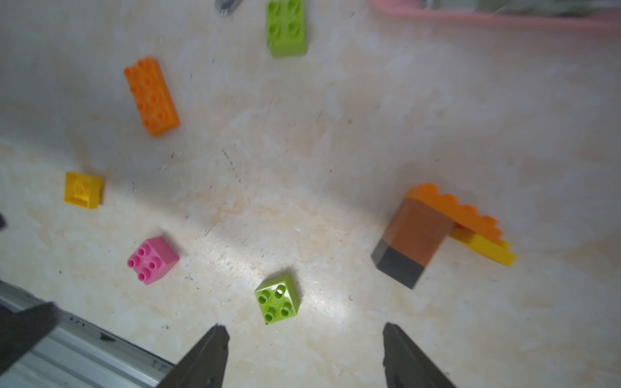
shift to point the gripper at the top lime green brick at (285, 34) = left by 1.8 cm, then up by 12.5 cm
left or right from the fingertips to the lime green lego brick at (275, 294) = left
the top lime green brick at (285, 34) distance along gripper axis = 15.3 cm
